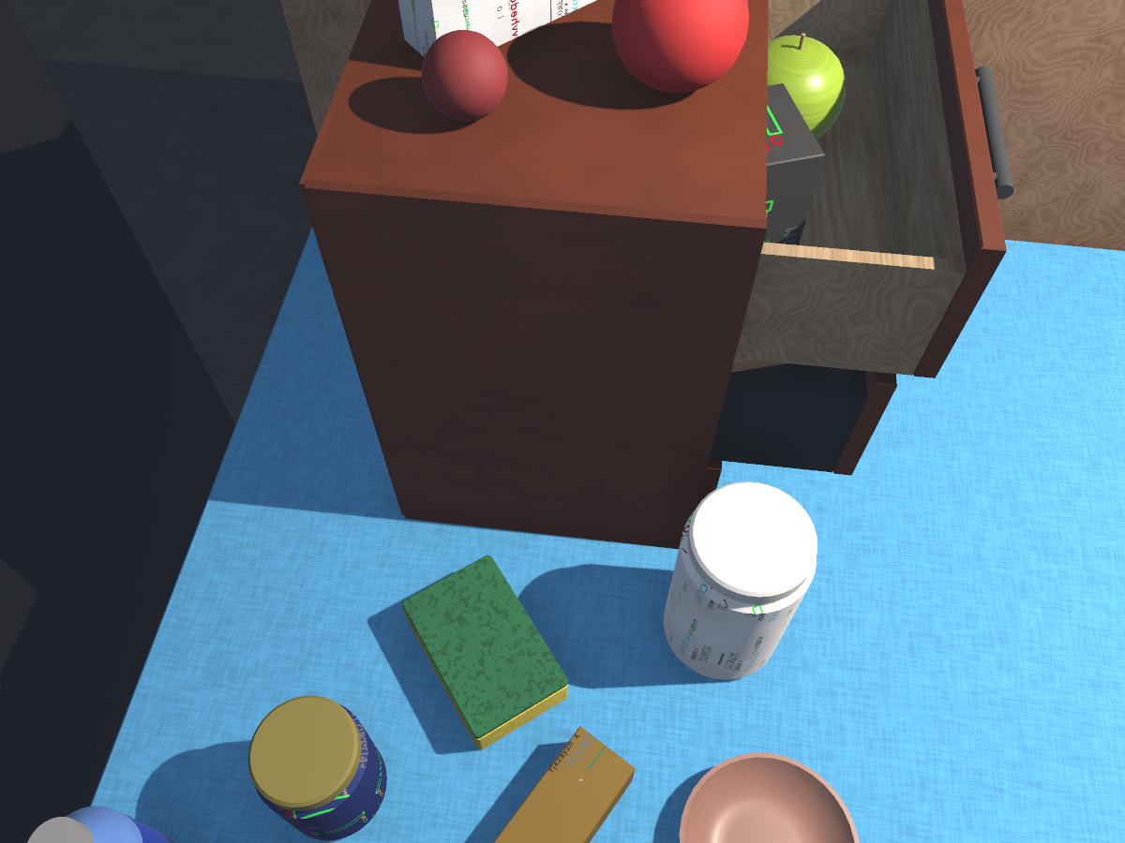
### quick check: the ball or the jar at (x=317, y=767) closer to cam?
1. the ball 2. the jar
1. the ball

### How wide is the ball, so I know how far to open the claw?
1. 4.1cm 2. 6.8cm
1. 4.1cm

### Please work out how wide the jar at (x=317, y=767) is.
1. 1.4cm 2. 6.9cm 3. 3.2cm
2. 6.9cm

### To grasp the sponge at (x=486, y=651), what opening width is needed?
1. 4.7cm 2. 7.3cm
2. 7.3cm

